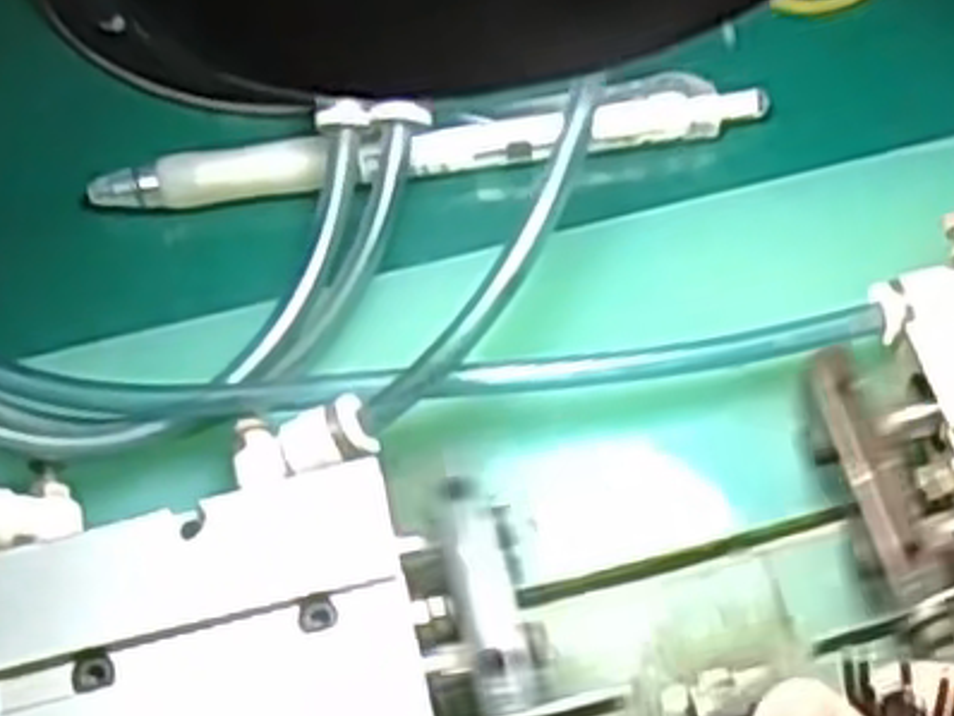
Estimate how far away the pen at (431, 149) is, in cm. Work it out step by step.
Edges: (83, 196), (766, 99)
Physical size across the line of sight ≈ 15.3 cm
Apparent size = √((766 − 83)² + (196 − 99)²) = 690 px
Focal length ≈ 1490 px
Distance from the camera = focal length × physical size / apparent size = 1490 × 15.3 / 690 = 33.0 cm
